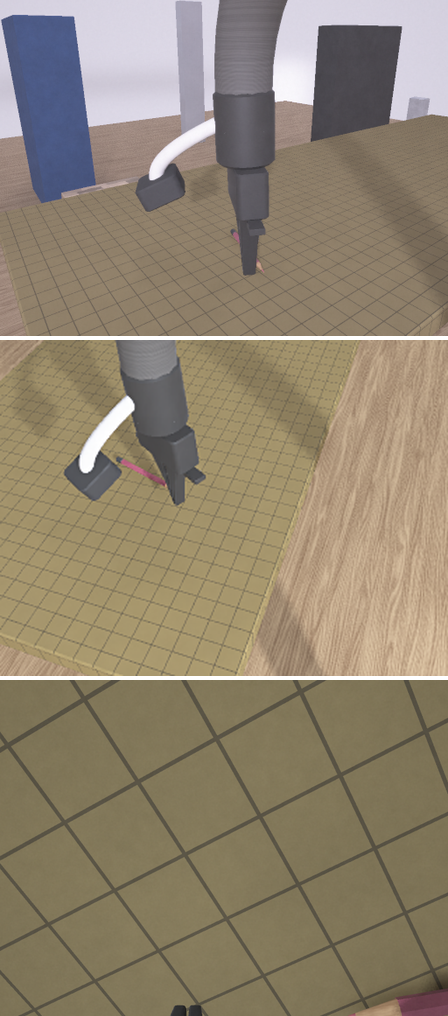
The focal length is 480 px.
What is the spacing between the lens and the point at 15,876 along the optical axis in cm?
13.3

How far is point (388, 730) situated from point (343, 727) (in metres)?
0.011

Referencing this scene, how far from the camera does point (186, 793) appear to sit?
12.2 cm

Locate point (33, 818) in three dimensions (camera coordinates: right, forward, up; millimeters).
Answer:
(-49, 126, 7)

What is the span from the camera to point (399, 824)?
0.123m

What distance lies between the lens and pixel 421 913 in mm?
133

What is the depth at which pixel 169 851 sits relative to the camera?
12.8 cm

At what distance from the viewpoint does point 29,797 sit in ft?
0.406

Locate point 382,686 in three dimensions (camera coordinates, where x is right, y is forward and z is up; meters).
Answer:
(0.037, 0.110, 0.037)

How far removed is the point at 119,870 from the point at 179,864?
1.6 cm

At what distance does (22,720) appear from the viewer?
0.116 metres

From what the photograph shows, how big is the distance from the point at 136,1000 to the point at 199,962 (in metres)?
0.024

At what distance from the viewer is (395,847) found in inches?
4.94

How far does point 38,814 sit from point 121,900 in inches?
1.24

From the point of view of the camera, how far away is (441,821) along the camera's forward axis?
0.122 m

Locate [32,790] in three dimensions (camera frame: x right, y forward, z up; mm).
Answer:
(-48, 123, 14)

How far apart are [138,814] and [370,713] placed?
0.062 meters
